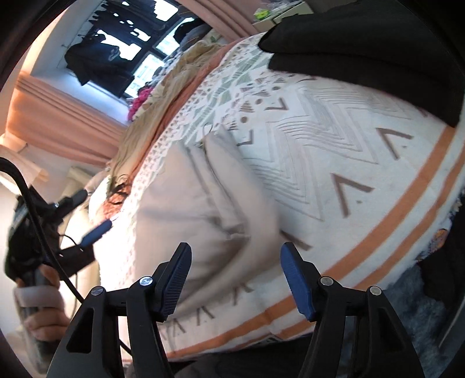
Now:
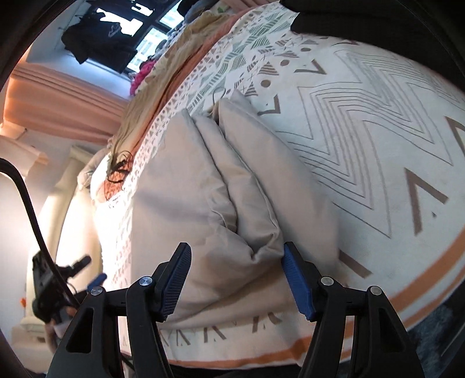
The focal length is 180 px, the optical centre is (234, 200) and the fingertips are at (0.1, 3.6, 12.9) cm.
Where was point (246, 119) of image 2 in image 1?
[224, 151]
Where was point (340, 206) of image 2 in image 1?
[287, 205]
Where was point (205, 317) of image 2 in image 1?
[196, 299]
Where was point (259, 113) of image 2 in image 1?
[238, 144]
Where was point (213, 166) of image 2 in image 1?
[202, 184]
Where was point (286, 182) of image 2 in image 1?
[247, 192]
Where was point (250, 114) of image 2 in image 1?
[228, 146]
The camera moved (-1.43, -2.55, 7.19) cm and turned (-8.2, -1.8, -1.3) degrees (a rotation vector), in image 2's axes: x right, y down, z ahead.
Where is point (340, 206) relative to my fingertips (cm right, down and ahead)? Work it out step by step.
In image 1: (287, 205)
Lens distortion: too large to triangulate
Estimated depth ~ 11.8 cm
Right of the camera ~ 7.9 cm
Down from the camera ~ 0.4 cm
From the fingertips = (right, down, depth) - fingertips = (7.9, 0.4, 11.8) - (0.1, 3.6, 12.9) = (7.8, -3.2, -1.1) cm
Between the fingers? no
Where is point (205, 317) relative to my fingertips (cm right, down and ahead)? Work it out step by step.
In image 1: (196, 299)
Lens distortion: too large to triangulate
Estimated depth ~ 16.6 cm
Right of the camera ~ -3.2 cm
Down from the camera ~ 12.9 cm
From the fingertips = (right, down, depth) - fingertips = (-3.2, 12.9, 16.6) - (0.1, 3.6, 12.9) = (-3.3, 9.3, 3.7) cm
Between the fingers? no
